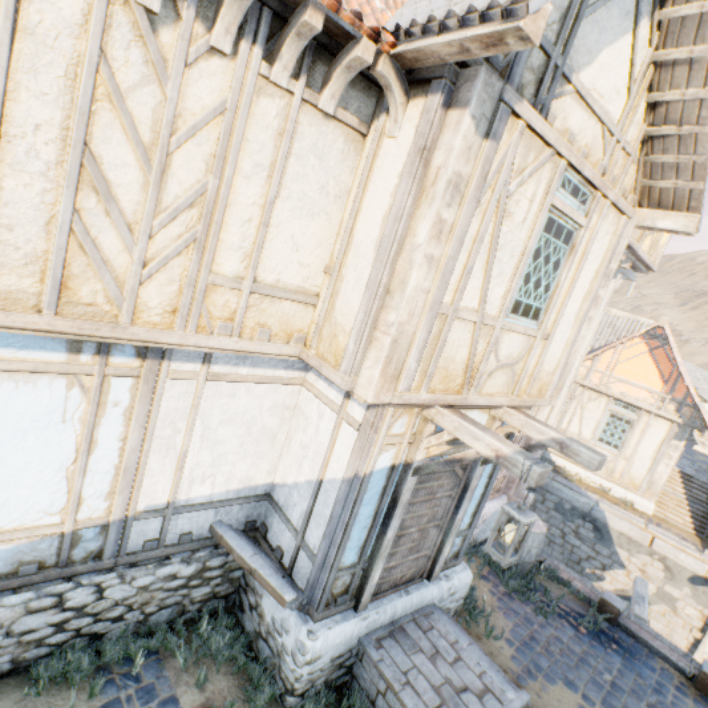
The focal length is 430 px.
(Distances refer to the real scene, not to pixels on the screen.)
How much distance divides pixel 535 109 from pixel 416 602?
6.37 m

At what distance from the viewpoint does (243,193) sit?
379 centimetres

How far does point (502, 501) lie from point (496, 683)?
4.87m

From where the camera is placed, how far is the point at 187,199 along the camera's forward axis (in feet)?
11.5

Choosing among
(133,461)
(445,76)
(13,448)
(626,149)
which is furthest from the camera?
(626,149)

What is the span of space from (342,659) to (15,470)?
14.1 ft

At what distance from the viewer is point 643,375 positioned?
47.7ft

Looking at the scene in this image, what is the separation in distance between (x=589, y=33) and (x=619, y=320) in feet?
56.5

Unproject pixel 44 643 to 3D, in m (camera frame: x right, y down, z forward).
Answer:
(-3.35, 3.13, 4.70)

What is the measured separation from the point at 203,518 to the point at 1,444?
2482mm

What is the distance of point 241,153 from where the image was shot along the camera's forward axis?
3652 millimetres

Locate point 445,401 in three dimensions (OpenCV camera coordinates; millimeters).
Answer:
(1026, 529, 4724)

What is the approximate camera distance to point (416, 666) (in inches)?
210

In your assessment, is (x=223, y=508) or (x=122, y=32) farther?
(x=223, y=508)

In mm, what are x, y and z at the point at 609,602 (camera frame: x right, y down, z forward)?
(5064, 4915, 8419)

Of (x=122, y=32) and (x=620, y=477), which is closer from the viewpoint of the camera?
(x=122, y=32)

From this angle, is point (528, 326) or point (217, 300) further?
point (528, 326)

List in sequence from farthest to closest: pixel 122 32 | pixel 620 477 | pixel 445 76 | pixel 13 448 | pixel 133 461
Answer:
pixel 620 477
pixel 133 461
pixel 13 448
pixel 445 76
pixel 122 32

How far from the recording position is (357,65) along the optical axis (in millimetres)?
3598

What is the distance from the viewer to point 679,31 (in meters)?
4.80

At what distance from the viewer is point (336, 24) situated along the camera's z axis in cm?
336

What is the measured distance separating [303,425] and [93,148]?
12.4 feet

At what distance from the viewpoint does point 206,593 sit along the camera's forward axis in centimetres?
585
